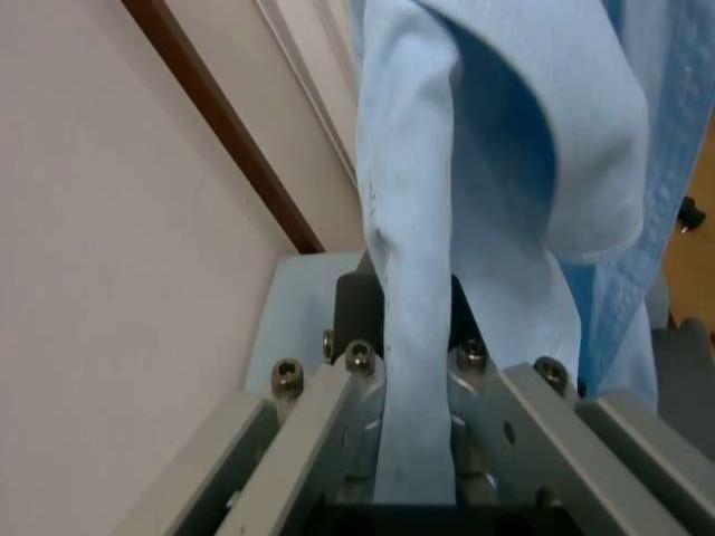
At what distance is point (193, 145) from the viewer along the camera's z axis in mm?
651

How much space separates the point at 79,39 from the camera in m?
0.518

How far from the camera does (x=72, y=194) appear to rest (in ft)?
1.514

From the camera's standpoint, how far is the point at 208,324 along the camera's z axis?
0.593m

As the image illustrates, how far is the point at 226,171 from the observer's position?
0.710 m

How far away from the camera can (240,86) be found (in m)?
0.883

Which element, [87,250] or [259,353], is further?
[259,353]

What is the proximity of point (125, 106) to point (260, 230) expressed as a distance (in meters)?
0.293

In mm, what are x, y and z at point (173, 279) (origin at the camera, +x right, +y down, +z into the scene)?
(-278, 10, 556)

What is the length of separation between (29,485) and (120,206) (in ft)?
0.898

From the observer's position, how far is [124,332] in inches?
18.73

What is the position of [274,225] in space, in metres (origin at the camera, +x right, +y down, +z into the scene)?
(-0.182, -0.078, 0.823)

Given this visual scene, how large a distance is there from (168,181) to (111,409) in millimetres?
280

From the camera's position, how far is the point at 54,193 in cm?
44.5

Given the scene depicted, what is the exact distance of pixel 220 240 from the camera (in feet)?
2.150

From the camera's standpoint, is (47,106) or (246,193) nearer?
(47,106)

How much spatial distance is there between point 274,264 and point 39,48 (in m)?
0.449

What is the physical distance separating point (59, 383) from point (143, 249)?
0.564ft

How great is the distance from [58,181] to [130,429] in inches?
9.88

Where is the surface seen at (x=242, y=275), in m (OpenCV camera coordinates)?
(-0.212, 0.006, 0.691)
